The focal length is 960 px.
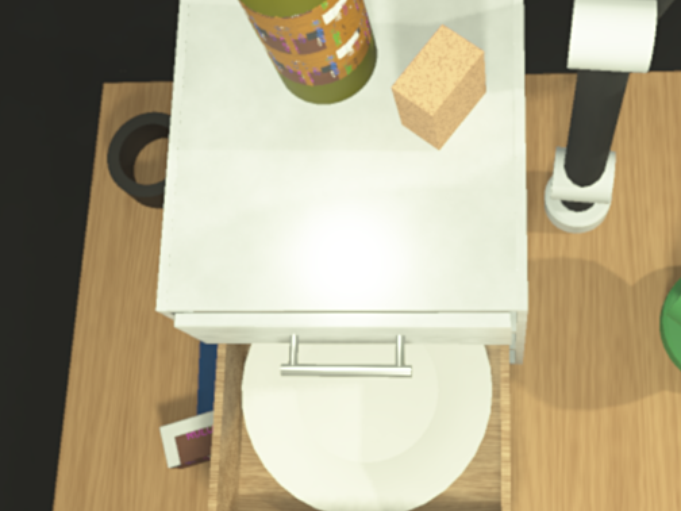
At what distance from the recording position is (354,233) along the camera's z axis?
0.786 metres

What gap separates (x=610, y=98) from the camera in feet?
2.579

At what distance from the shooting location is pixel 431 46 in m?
0.730

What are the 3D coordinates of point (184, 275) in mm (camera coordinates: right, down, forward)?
(-130, 16, 802)

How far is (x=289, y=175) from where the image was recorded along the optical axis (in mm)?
808

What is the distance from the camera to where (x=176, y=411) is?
1103mm

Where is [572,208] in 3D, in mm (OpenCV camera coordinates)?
(252, -51, 1038)

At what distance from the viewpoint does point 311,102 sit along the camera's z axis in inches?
32.18

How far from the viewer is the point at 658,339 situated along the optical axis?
1031 millimetres

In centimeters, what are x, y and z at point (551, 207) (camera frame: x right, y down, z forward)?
(23.3, -5.3, 105.1)

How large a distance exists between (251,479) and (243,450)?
0.029 m

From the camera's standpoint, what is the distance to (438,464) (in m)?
0.914

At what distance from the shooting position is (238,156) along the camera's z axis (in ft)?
2.692

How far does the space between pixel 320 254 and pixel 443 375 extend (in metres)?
0.227
